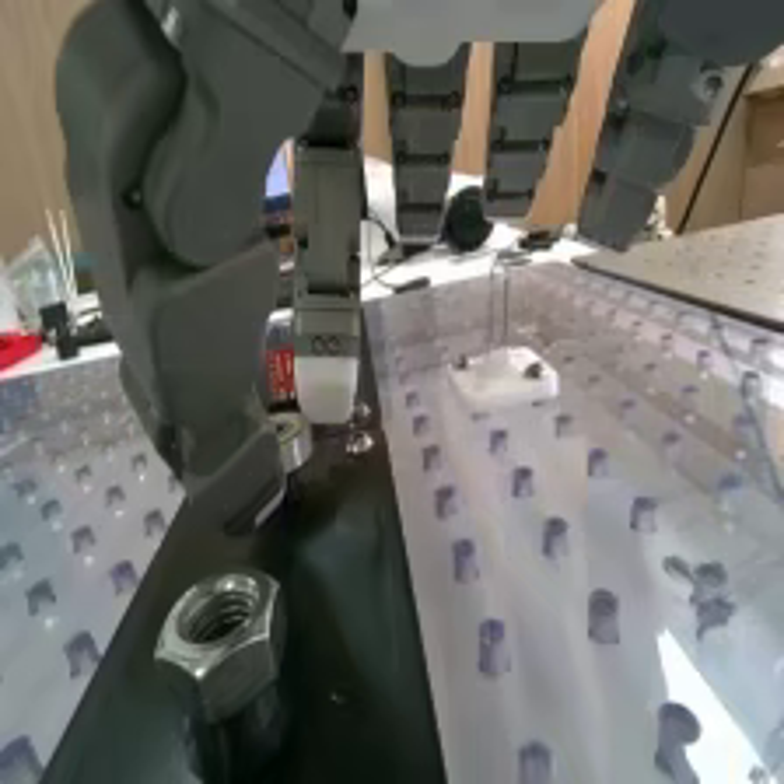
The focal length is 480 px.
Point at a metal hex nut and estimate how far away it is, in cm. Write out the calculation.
Pixel: (222, 642)
Edges: (189, 590), (262, 688)
Size in pixels = sqrt((262 - 189)**2 + (688 - 590)**2) = 122 px
Real size ~ 2.0 cm
Depth = focal length * real size / size in pixels = 480 * 2.0 / 122 = 7.9 cm
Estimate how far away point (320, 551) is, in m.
0.120
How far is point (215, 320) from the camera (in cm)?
7.4
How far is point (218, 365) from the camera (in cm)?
7.9
